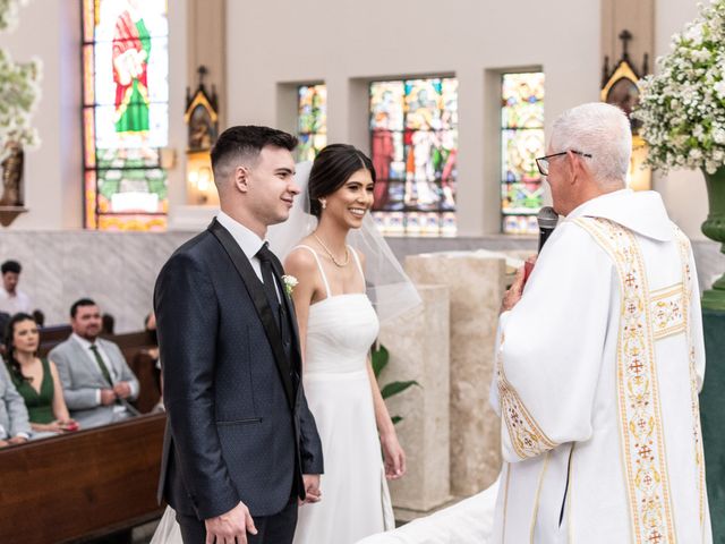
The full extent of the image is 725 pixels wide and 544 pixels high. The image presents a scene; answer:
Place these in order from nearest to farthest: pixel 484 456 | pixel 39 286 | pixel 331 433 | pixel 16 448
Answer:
pixel 331 433 → pixel 16 448 → pixel 484 456 → pixel 39 286

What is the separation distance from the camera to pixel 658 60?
3.98 m

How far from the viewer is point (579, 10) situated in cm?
1236

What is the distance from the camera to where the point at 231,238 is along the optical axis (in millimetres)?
2879

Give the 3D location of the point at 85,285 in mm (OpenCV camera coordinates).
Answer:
(-3824, 180, 15750)

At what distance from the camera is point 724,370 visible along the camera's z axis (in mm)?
3865

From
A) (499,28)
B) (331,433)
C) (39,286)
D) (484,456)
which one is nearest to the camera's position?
(331,433)

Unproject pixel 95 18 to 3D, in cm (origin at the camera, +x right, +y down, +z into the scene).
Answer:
(-383, -363, 1638)

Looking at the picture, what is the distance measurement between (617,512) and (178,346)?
3.67ft

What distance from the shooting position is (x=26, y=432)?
612 centimetres

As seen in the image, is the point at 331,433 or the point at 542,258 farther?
the point at 331,433

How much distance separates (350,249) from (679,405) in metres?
1.47

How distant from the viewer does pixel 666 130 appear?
3.84 meters

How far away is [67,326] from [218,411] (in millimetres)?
8928

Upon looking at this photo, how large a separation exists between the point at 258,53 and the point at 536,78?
3646 millimetres

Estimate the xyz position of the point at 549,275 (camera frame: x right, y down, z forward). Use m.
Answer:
(0.43, 0.01, 2.63)

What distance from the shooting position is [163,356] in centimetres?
275

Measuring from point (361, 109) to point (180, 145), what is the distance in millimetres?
2595

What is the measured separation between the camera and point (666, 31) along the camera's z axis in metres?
11.9

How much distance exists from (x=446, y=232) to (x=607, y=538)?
438 inches

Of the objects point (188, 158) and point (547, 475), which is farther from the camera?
point (188, 158)

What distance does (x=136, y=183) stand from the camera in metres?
16.2
